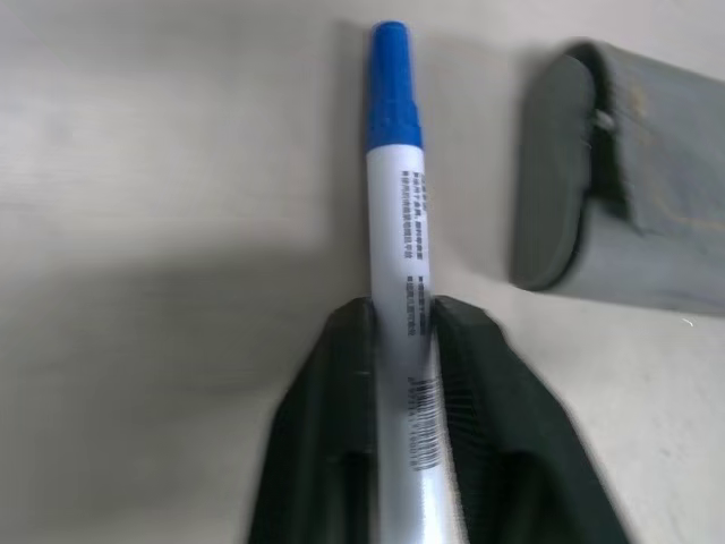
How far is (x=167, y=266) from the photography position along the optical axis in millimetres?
94

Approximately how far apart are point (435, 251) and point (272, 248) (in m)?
0.04

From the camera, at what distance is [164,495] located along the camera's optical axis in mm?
84

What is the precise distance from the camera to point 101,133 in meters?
0.09

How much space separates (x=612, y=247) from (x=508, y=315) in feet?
0.10

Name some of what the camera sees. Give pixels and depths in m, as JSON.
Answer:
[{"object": "slim white blue-capped marker", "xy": [399, 217], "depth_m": 0.098}]

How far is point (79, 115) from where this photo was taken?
93mm

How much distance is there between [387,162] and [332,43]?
0.118 ft

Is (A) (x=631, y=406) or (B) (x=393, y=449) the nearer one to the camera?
(B) (x=393, y=449)

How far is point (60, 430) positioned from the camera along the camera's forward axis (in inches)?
3.35

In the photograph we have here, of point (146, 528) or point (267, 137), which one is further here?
point (267, 137)

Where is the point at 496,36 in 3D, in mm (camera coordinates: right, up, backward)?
(38, 67, -125)

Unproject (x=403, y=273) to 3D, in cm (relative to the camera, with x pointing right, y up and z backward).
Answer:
(0.9, 0.0, -9.7)

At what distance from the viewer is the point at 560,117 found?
0.11 metres

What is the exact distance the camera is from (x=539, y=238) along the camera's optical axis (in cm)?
11.0

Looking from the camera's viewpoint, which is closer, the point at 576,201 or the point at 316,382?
the point at 316,382

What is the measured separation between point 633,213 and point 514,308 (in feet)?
0.12

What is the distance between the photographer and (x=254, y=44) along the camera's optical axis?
105 mm
